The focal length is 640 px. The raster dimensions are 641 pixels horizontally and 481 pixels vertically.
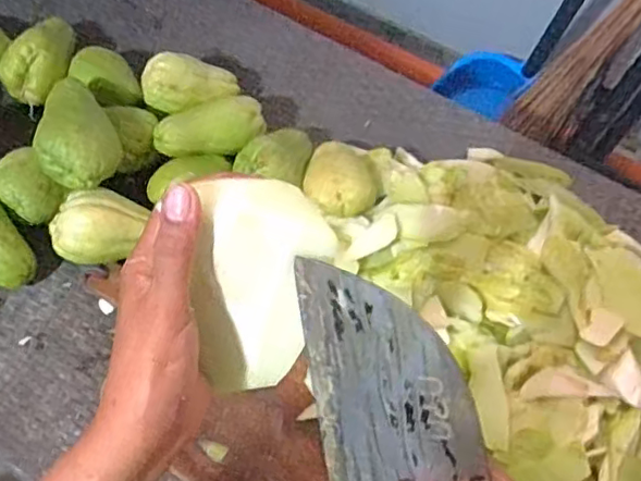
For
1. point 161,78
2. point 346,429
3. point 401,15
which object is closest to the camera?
point 346,429

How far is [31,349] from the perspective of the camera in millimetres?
674

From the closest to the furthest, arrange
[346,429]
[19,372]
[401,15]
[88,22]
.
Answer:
1. [346,429]
2. [19,372]
3. [88,22]
4. [401,15]

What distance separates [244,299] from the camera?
0.32 meters

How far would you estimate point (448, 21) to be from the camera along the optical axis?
1.51 m

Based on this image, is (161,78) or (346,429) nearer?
(346,429)

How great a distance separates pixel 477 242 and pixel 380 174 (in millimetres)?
150

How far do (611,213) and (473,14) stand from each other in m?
0.73

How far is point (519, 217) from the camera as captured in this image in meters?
0.73

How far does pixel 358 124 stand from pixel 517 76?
580 millimetres

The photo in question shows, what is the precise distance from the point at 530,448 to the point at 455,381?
1.384ft

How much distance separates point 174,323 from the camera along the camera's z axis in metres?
0.28

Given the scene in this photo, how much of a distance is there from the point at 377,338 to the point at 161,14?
0.82m

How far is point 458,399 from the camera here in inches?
11.13

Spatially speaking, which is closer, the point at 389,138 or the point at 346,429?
the point at 346,429

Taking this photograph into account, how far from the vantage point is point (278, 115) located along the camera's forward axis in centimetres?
92.4

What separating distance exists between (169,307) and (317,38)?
30.85 inches

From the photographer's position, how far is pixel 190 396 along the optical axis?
29.6 centimetres

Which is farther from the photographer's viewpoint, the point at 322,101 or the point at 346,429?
the point at 322,101

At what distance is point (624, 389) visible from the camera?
0.68 meters

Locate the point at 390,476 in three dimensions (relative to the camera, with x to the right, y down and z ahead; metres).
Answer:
(0.032, 0.114, 0.312)

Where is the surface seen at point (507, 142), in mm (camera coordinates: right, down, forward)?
(242, -129, 938)

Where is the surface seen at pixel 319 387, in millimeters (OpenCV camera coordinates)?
(-2, 75, 322)
